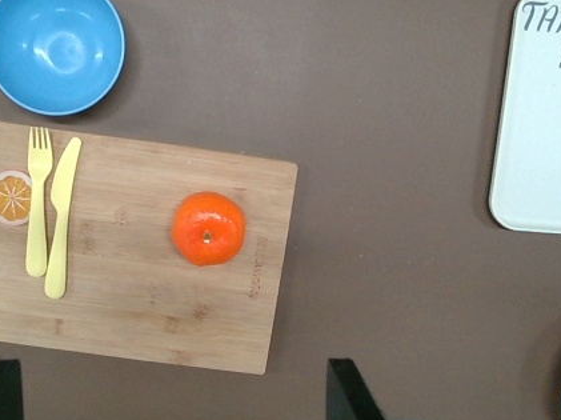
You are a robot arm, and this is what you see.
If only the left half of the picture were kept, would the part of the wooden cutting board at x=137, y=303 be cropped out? no
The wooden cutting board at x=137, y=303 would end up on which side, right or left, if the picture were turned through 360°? left
